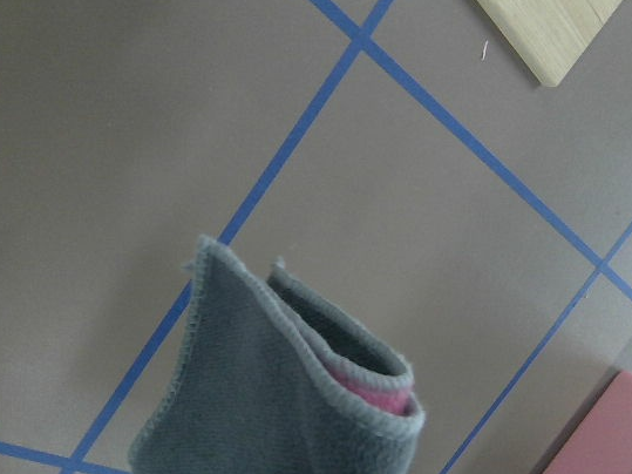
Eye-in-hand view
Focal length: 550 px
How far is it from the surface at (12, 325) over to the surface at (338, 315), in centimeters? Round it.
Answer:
28 cm
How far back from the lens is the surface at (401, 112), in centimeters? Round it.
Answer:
43 cm
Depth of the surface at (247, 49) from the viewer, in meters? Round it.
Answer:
0.37 m
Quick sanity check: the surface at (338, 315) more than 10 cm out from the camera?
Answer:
Yes
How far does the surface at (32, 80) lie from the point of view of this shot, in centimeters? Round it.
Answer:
32 cm
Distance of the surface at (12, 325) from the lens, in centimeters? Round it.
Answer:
37 cm
